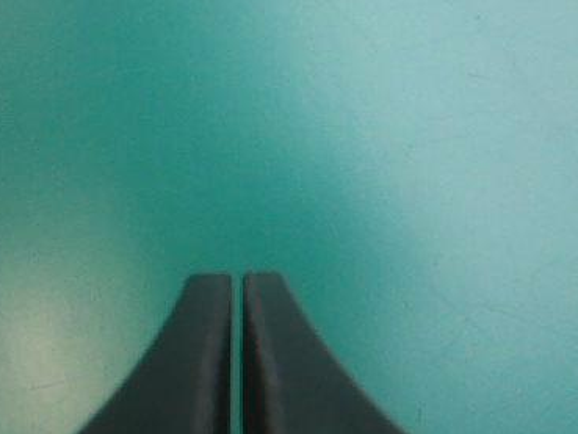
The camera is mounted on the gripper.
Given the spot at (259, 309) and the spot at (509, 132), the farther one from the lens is the spot at (509, 132).
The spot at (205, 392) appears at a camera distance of 9 cm.
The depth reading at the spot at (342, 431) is 8 cm.
